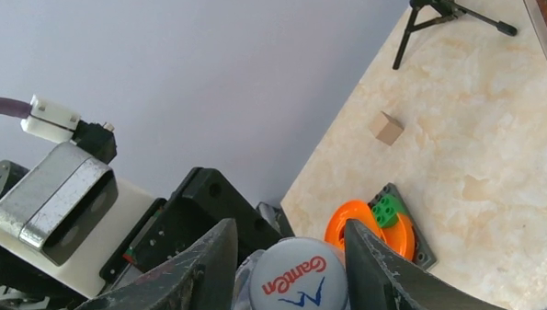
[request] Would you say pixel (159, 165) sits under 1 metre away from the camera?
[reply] yes
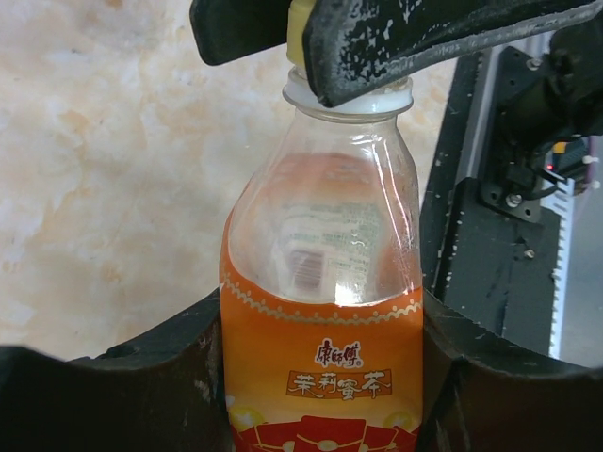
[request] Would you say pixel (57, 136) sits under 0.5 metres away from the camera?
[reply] yes
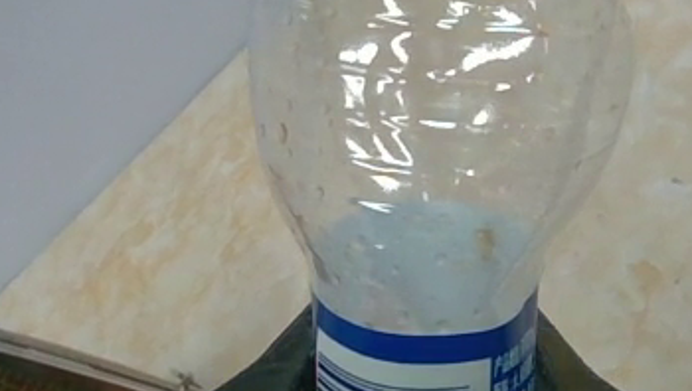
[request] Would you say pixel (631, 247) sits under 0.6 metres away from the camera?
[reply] yes
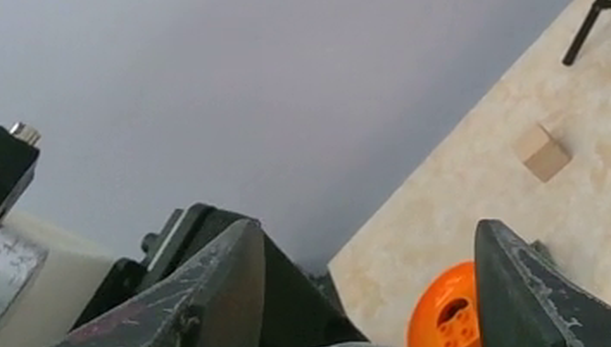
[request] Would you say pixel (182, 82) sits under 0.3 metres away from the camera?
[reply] no
